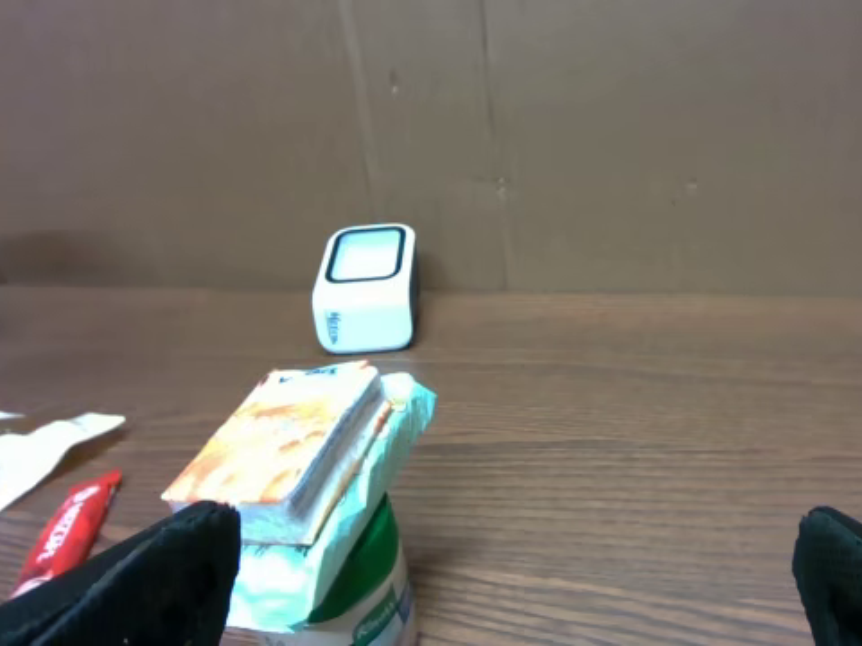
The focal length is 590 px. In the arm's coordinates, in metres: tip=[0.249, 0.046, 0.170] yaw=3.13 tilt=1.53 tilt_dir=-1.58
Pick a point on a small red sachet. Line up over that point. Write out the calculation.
Small red sachet: pixel (67, 537)
Where the gripper would land: below the picture
Error right in the picture ≈ -0.281 m
Error up in the picture ≈ 0.175 m
Picture right, in the arm's axes = (cos(yaw), sin(yaw)) = (cos(3.13), sin(3.13)) = (-1.000, 0.012)
Picture up, in the arm's axes = (-sin(yaw), cos(yaw)) = (-0.012, -1.000)
Move = error right × picture right + error up × picture up = -0.281 × (-1.000, 0.012) + 0.175 × (-0.012, -1.000) = (0.279, -0.178) m
Target = tip + move = (0.249, 0.046) + (0.279, -0.178) = (0.528, -0.132) m
Distance to move = √(0.279² + (-0.178)²) = 0.331 m
Lined up before moving (within 0.02 m)? 0.331 ≥ 0.02, so no
